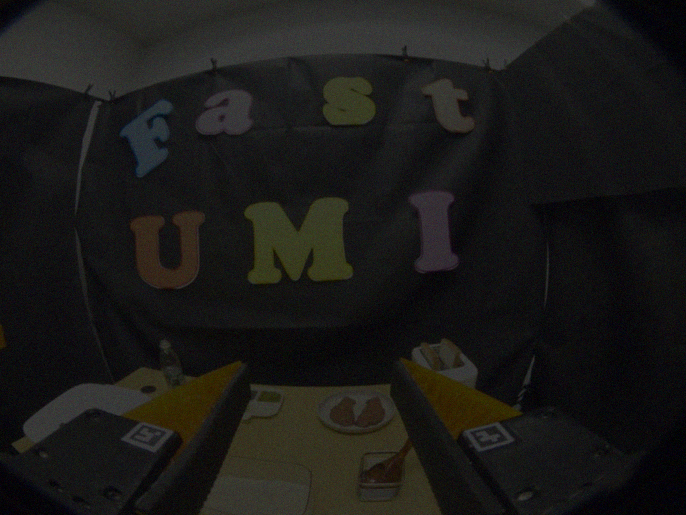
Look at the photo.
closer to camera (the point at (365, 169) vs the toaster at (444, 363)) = the toaster at (444, 363)
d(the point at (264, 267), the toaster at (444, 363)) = 0.641 metres
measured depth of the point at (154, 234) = 0.851 metres
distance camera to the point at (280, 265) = 0.924 metres
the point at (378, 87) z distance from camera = 0.942 metres
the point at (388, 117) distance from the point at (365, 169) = 0.270 metres
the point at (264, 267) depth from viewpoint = 0.909 metres
